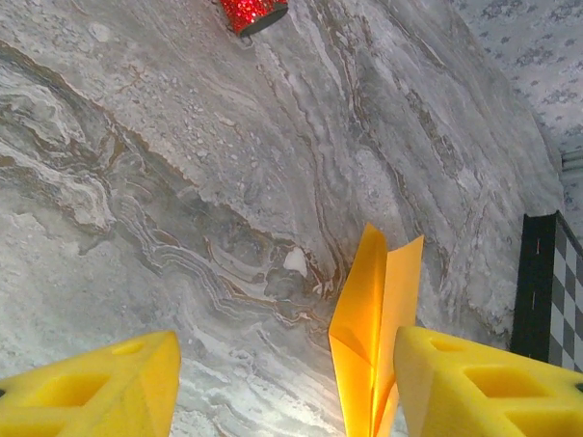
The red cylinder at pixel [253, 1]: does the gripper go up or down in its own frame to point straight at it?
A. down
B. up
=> B.
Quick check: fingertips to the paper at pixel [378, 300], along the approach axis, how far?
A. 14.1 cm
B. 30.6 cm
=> A.
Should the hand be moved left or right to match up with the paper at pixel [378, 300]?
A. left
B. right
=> B.
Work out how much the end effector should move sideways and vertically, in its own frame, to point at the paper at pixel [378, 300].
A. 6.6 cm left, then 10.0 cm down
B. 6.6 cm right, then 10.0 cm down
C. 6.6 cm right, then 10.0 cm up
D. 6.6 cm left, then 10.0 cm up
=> B.
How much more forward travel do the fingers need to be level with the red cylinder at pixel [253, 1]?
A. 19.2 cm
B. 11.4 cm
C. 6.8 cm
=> A.
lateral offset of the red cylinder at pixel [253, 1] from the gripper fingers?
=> 1.9 cm left
